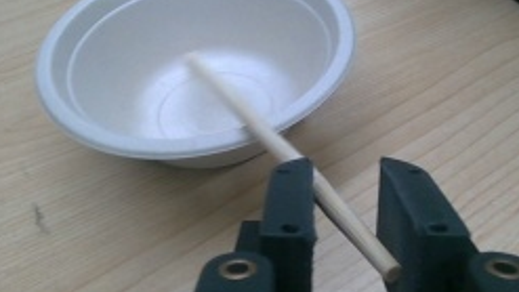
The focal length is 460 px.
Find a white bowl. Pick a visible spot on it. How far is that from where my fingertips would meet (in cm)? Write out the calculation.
Where the fingertips would meet: pixel (337, 202), depth ≈ 11.4 cm
White bowl: pixel (246, 13), depth ≈ 22.3 cm
Ahead = object depth − fingertip depth = 22.3 − 11.4 = 10.9 cm
Right of the fingertips ≈ -3.5 cm
Down from the fingertips ≈ -8.5 cm
Total distance = √(ahead² + right² + down²) = √(10.9² + (-3.5)² + (-8.5)²) = 14.3 cm
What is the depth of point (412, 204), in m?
0.087
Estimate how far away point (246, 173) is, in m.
0.203
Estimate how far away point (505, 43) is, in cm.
25.5
